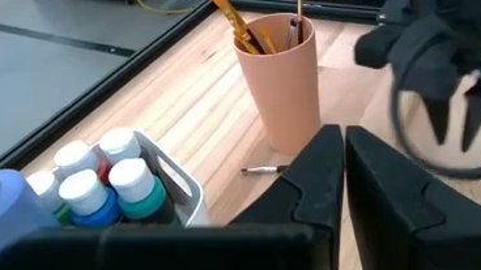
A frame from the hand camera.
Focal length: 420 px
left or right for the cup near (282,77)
Left.
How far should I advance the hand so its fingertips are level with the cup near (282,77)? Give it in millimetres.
254 millimetres.
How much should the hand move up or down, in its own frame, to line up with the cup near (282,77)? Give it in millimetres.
Down: 75 millimetres.
